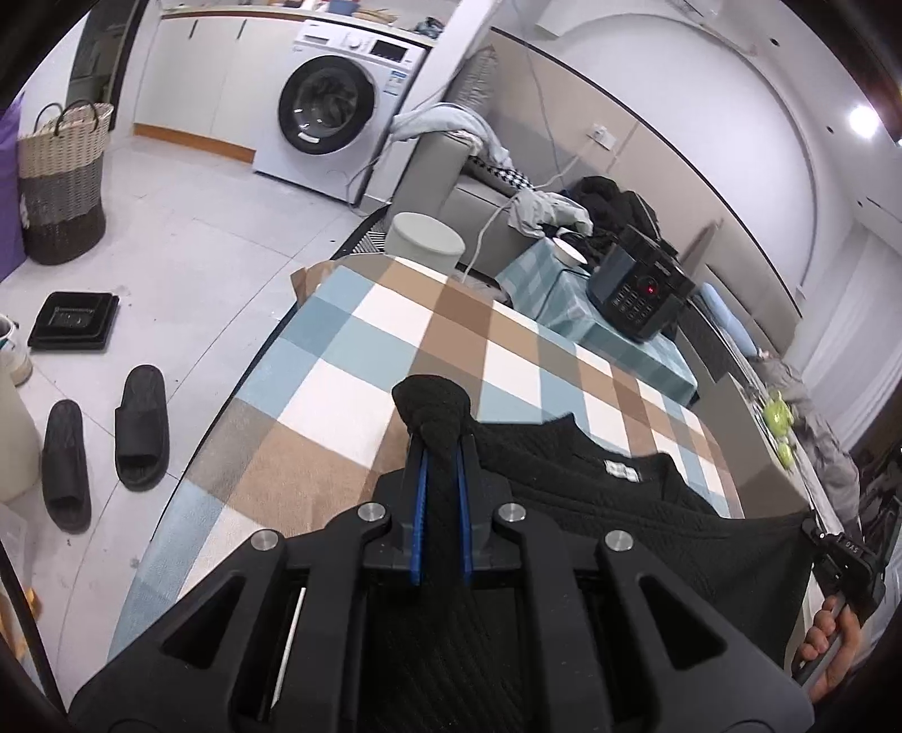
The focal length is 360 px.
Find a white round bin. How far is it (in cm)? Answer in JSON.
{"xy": [426, 240], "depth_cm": 128.9}
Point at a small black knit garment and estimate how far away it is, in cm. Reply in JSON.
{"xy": [620, 508], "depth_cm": 24.0}
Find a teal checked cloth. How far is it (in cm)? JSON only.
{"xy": [592, 316], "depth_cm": 92.5}
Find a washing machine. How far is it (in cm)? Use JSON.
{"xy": [339, 107], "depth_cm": 141.8}
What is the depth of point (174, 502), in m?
0.145
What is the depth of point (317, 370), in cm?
25.7
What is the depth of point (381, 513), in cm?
7.6
